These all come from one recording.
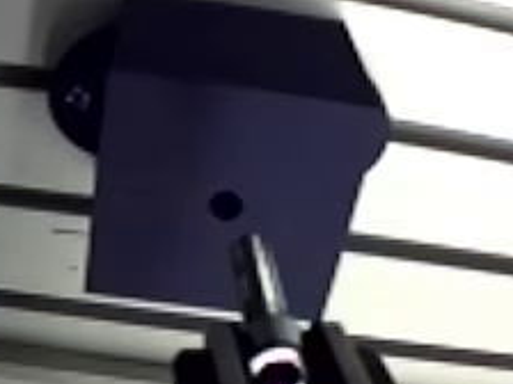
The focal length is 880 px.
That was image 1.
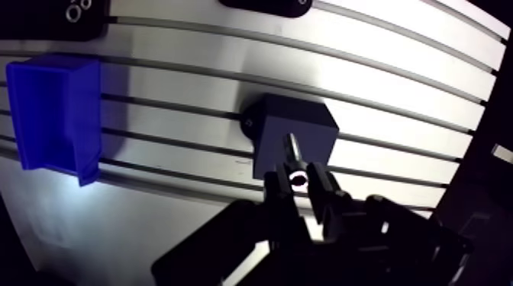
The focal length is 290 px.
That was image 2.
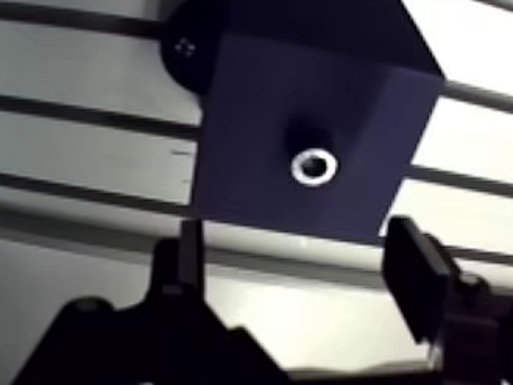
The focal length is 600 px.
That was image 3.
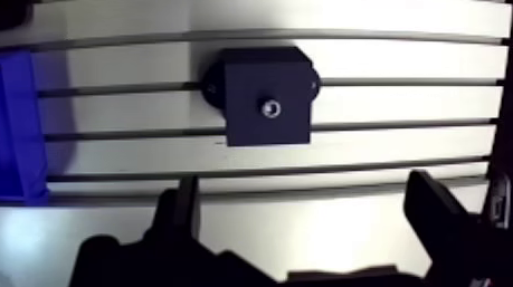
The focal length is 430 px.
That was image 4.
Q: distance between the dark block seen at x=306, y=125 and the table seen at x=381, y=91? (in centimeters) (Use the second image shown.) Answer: 12.9 centimetres
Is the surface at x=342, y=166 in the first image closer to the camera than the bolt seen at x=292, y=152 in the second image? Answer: nope
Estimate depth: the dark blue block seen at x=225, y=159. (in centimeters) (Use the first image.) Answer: 24.1 centimetres
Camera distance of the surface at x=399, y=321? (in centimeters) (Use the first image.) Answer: 36.4 centimetres
